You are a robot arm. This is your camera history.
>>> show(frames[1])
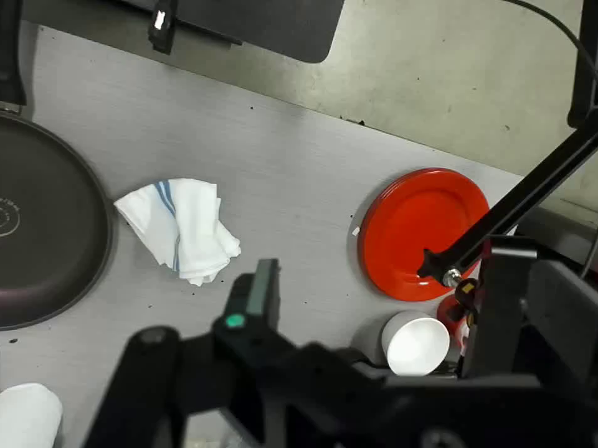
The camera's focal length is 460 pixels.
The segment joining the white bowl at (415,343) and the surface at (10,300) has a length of 62.4 centimeters.
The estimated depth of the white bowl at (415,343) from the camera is 79.8 centimeters.
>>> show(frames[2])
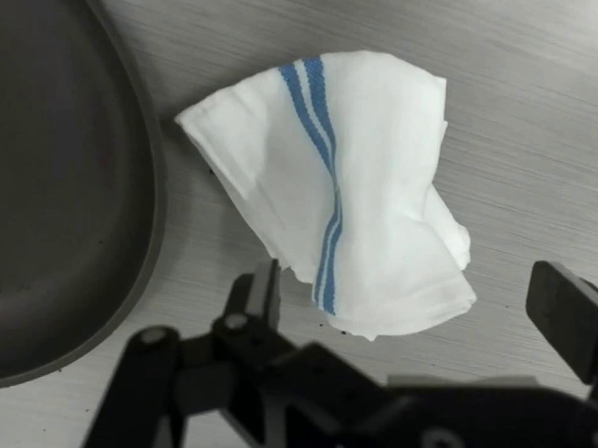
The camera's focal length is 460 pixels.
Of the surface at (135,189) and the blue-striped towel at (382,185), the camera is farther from the surface at (135,189).
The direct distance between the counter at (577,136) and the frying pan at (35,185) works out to 35.4 centimeters.
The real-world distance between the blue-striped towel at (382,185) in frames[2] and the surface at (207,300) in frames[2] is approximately 17.7 centimeters.
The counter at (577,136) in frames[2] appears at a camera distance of 29.2 centimeters.
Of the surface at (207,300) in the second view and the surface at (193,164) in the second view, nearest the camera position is the surface at (193,164) in the second view.
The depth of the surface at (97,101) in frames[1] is 59.4 centimeters.
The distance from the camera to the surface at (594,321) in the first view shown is 12.3 centimeters.
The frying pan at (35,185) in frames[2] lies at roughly 30.3 centimeters from the camera.
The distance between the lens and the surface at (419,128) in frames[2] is 23.0 centimeters.
